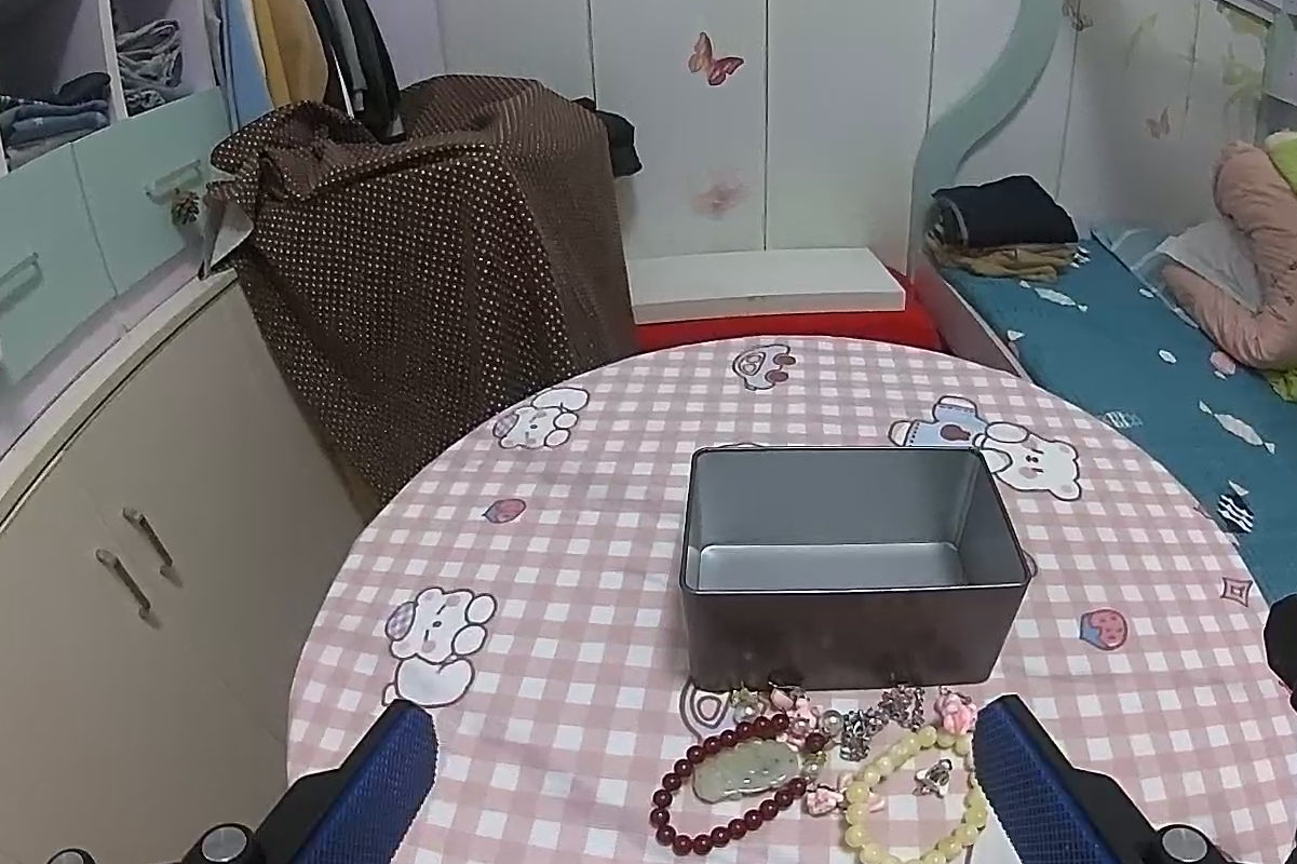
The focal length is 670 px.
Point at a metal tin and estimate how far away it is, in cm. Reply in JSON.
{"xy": [831, 566], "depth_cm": 35.3}
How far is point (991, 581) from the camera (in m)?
0.294
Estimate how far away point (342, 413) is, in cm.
98.7
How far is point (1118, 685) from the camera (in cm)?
28.2
